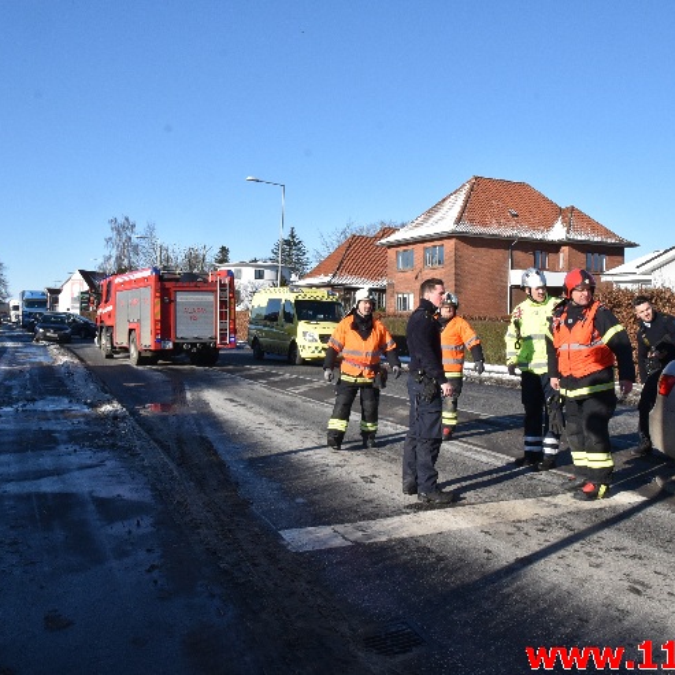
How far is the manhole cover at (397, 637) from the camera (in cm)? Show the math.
Opposite edges: (364, 645), (421, 636)
True size ≈ 29.1 cm
Size in pixels = √((421 - 364)² + (645 - 636)²) = 58 px
Focal length ≈ 730 px
Distance from the camera = focal length × true size / size in pixels = 730 × 29.1 / 58 = 366.3 cm
